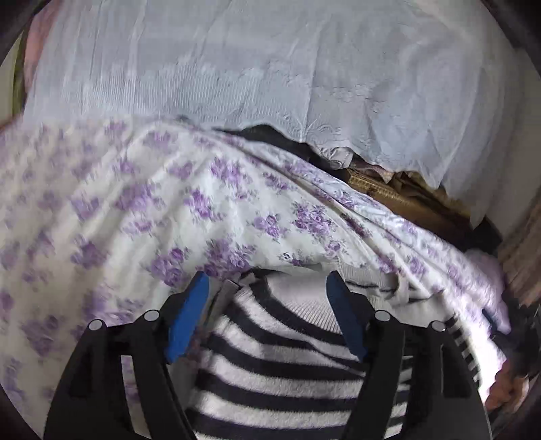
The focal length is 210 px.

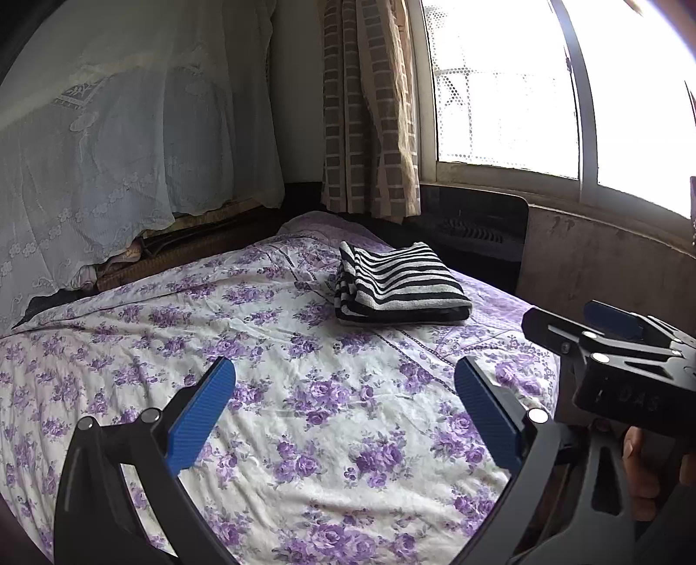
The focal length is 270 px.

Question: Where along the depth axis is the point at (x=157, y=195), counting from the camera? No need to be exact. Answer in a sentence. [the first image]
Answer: From the lens, the point at (x=157, y=195) is about 9 inches away.

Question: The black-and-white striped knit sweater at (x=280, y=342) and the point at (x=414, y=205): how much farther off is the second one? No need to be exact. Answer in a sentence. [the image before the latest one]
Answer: The distance from the camera to the point at (x=414, y=205) exceeds that to the black-and-white striped knit sweater at (x=280, y=342) by 15 inches.

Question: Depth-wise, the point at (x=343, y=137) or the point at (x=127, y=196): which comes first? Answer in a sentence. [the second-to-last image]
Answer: Weighing the point at (x=343, y=137) against the point at (x=127, y=196) for camera distance, the nearer is the point at (x=127, y=196).

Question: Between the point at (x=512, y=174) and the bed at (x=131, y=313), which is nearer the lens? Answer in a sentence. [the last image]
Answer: Between the bed at (x=131, y=313) and the point at (x=512, y=174), the one closer to the camera is the bed at (x=131, y=313).

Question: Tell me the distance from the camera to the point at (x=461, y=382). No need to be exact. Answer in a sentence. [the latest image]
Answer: Along the camera's viewing axis, the point at (x=461, y=382) is 4 inches out.

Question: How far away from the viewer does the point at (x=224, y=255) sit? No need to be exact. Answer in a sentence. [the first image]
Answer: The point at (x=224, y=255) has a depth from the camera of 9 inches.

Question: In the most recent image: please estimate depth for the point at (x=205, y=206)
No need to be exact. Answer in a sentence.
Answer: The point at (x=205, y=206) is at a depth of 28 inches.

